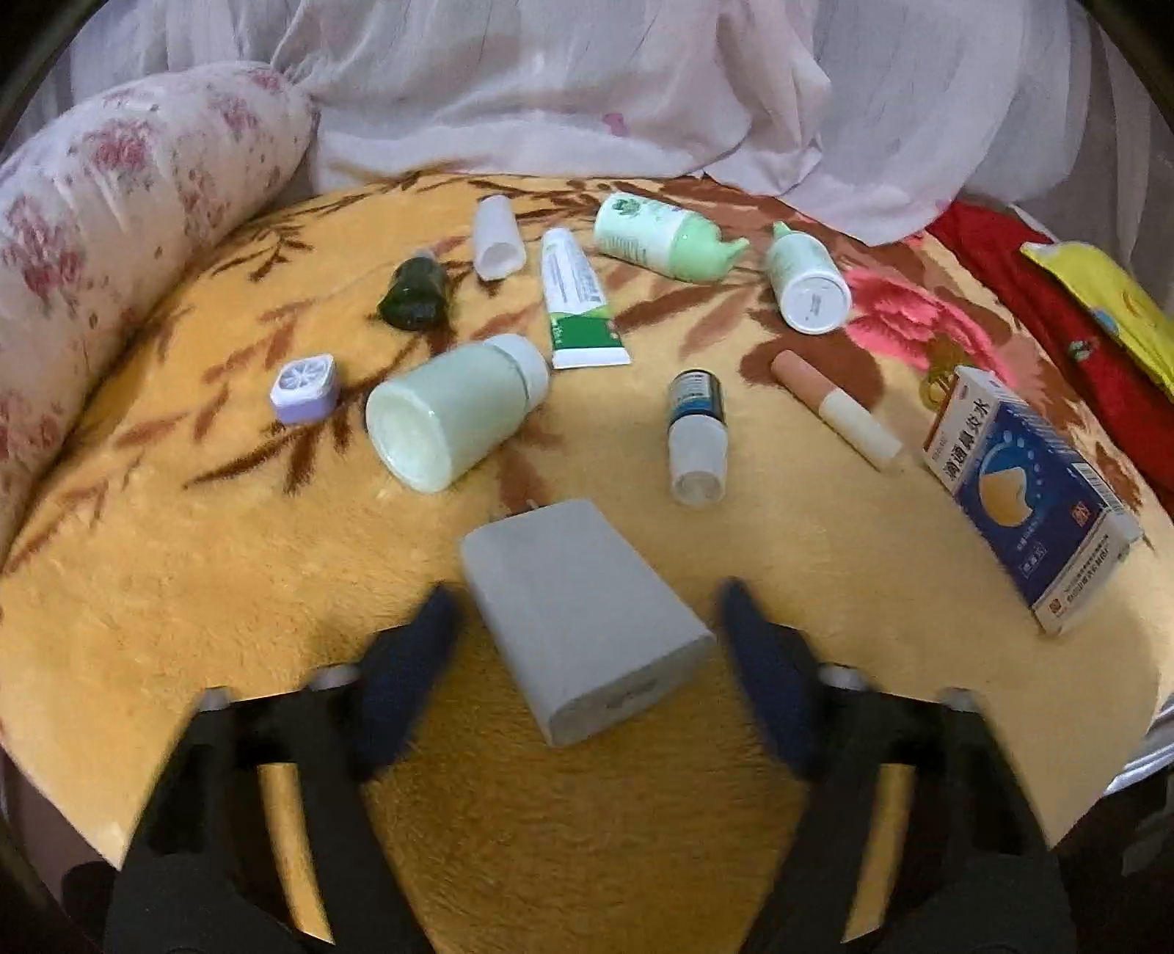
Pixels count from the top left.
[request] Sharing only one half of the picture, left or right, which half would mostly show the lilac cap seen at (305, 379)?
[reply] left
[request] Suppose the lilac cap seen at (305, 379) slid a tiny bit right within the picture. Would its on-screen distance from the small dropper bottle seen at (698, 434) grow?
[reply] no
